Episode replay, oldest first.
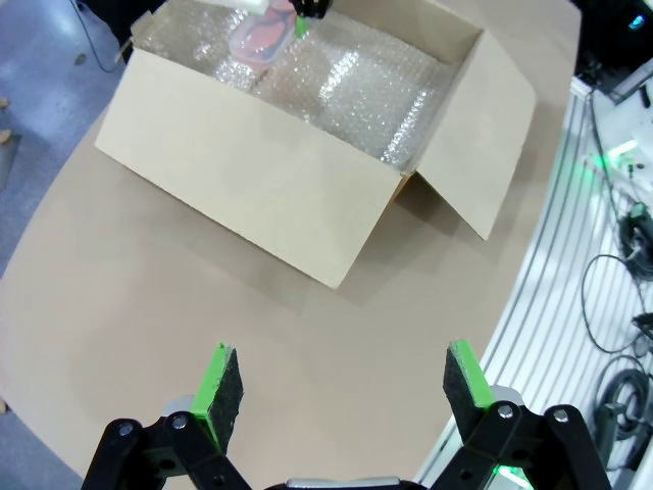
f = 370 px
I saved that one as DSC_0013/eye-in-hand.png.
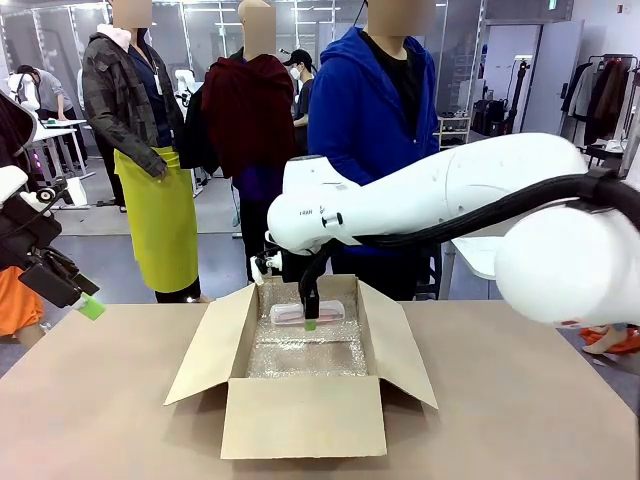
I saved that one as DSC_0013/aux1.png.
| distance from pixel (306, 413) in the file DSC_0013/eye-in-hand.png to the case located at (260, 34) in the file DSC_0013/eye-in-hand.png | 438 mm |
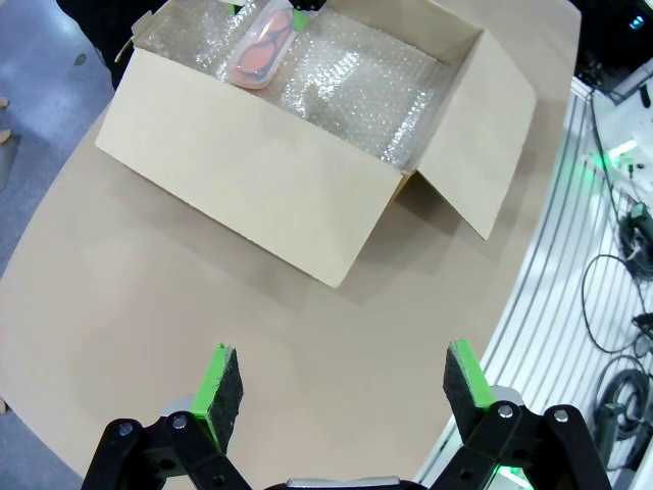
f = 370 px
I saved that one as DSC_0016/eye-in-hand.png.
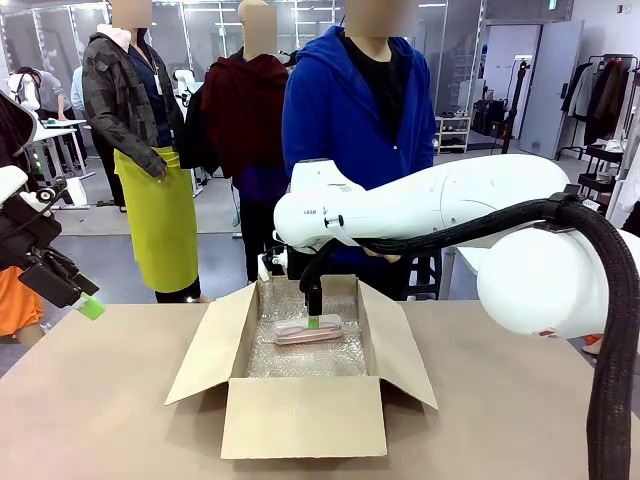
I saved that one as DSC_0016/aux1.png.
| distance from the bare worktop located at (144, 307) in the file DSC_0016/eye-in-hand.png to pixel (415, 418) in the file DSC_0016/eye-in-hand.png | 336 mm |
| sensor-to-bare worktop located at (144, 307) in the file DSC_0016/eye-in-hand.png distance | 387 mm |
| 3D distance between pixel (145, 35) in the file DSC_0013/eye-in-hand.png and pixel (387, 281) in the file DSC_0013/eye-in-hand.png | 413 mm |
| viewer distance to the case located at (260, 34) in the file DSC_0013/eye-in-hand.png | 380 mm |
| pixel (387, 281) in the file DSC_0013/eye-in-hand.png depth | 415 mm |
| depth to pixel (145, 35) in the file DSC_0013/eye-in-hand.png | 352 mm |
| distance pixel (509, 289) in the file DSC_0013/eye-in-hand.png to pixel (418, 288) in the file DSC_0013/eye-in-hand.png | 124 mm |
